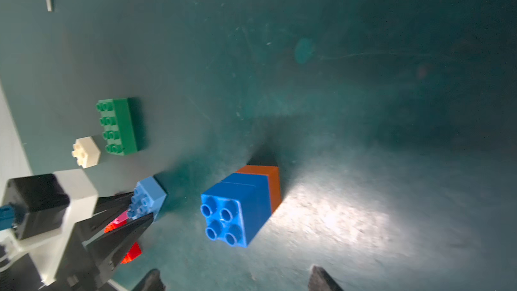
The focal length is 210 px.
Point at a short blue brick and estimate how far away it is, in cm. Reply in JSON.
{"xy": [150, 194], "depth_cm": 25.6}
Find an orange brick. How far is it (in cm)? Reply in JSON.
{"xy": [249, 169], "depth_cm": 17.7}
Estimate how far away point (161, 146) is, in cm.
25.3
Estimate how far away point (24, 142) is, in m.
0.59
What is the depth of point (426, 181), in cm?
12.5
